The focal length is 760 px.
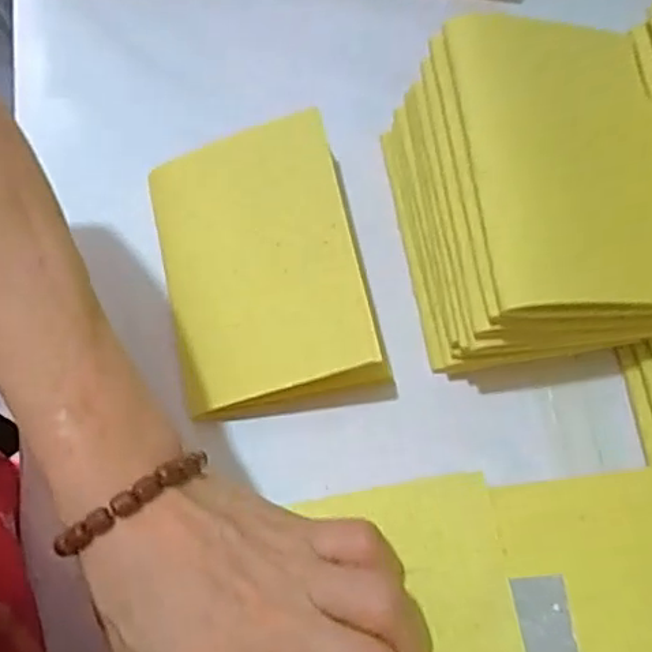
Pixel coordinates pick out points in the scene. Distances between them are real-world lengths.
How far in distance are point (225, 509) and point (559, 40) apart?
30.5 cm

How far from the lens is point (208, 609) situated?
0.237 meters

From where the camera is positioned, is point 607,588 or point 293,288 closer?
point 607,588

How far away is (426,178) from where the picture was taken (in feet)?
1.419

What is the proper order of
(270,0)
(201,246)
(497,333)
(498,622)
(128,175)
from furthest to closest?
(270,0), (128,175), (201,246), (497,333), (498,622)

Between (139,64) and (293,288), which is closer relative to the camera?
(293,288)

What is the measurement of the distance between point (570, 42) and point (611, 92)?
34 mm

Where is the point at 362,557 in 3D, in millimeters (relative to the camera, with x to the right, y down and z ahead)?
(12, 78, 254)

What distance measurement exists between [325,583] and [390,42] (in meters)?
0.405

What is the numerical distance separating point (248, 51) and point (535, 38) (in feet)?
0.661

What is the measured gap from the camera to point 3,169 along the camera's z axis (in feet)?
0.877

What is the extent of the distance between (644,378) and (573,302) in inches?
4.56

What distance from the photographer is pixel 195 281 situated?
43.3 cm

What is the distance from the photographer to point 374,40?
0.539 m

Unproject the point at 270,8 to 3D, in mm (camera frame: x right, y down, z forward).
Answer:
(-39, -218, 532)

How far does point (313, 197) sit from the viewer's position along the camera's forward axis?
42.8 cm

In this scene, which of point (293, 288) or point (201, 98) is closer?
point (293, 288)

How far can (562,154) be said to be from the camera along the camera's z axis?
0.398 metres

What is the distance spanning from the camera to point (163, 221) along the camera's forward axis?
1.477ft

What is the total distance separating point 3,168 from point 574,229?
0.264m

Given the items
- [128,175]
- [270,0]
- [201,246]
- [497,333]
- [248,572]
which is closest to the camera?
[248,572]

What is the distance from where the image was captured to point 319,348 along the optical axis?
401mm

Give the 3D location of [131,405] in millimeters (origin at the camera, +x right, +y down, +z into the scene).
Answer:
(-70, 29, 268)
